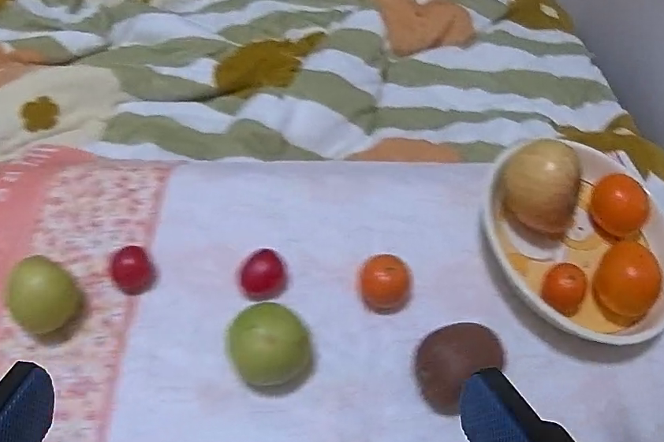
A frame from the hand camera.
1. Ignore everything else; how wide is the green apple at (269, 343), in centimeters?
I'd estimate 4.8 cm.
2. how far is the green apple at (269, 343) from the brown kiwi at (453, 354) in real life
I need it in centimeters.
Looks like 11.1 cm.
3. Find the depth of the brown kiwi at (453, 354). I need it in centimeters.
26.8 cm.
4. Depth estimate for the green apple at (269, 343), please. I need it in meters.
0.275 m or so.
